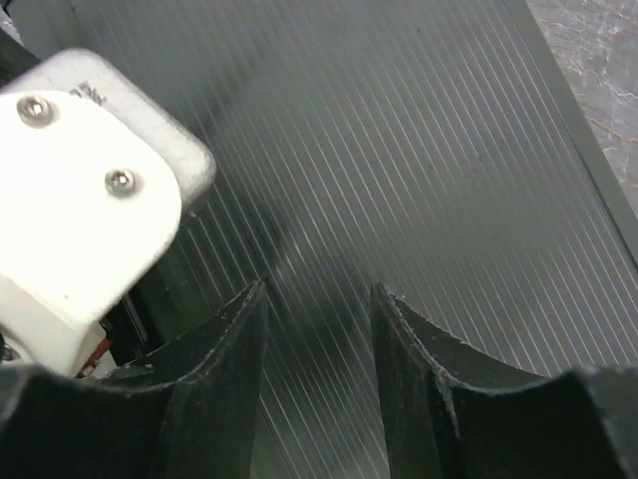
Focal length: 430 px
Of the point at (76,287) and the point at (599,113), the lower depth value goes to the point at (76,287).
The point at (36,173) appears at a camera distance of 7.8cm.
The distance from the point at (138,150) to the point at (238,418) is 5.9cm.
